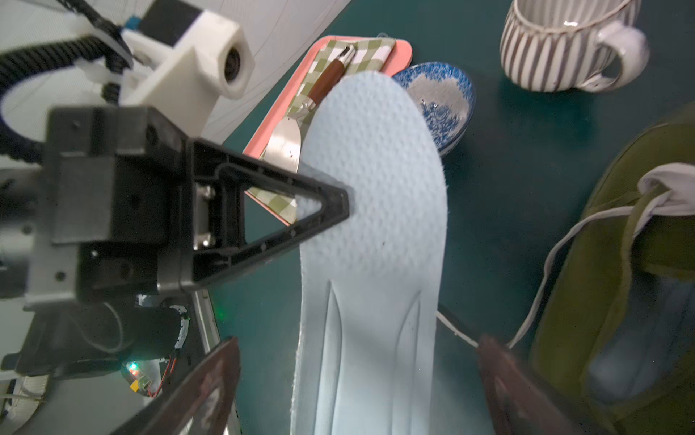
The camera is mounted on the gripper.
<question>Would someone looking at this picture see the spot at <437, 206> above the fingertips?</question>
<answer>yes</answer>
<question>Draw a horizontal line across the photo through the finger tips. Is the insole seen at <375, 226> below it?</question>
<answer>no</answer>
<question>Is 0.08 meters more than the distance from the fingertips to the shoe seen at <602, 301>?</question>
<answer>no</answer>
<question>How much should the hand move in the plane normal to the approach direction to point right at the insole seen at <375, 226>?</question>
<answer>right: 0.012 meters, then up: 0.025 meters</answer>
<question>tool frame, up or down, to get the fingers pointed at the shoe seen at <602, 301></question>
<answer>down</answer>
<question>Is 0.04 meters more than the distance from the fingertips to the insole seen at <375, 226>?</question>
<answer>no</answer>
